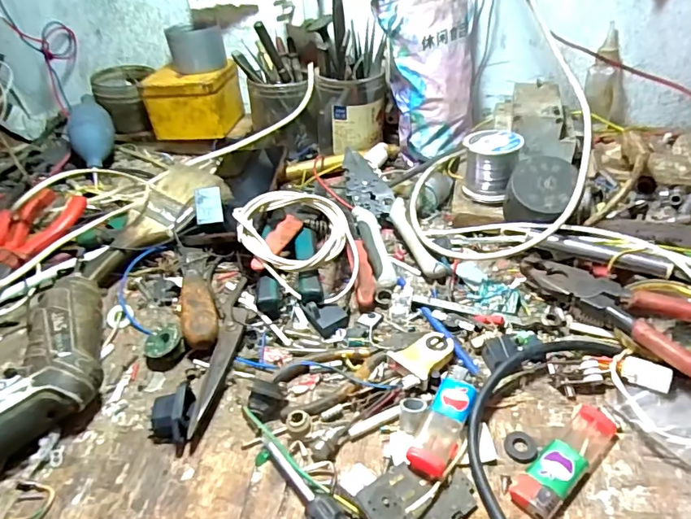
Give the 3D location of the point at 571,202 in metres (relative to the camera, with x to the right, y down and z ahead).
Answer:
(0.184, -0.047, 0.398)

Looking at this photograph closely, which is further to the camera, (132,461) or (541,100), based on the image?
(541,100)

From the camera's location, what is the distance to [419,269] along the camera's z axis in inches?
17.20

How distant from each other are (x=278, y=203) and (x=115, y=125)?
1.029 ft

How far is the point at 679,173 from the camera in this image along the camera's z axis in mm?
439

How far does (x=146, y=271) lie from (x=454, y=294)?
282 millimetres

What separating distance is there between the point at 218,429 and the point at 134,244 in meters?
0.20

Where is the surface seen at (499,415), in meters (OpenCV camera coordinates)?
(0.102, 0.104, 0.325)

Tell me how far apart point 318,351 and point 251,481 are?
0.10m

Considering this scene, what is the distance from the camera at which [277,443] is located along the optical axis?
0.31 metres

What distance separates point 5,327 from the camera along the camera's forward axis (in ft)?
1.33

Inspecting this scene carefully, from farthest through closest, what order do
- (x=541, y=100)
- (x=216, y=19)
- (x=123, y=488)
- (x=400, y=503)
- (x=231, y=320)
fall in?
1. (x=216, y=19)
2. (x=541, y=100)
3. (x=231, y=320)
4. (x=123, y=488)
5. (x=400, y=503)

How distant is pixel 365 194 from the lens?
50.1cm

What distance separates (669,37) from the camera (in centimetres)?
55.1

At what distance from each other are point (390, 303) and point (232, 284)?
14.1 cm

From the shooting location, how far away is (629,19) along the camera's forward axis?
543mm

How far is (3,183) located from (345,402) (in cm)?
52.6

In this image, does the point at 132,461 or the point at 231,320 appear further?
the point at 231,320

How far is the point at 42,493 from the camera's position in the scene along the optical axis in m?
0.30

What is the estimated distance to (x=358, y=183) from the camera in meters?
0.51

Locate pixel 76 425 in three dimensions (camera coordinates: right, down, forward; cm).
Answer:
(-18.2, 11.2, 33.1)

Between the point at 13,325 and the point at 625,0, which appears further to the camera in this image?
the point at 625,0

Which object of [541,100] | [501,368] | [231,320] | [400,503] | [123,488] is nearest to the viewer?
[400,503]
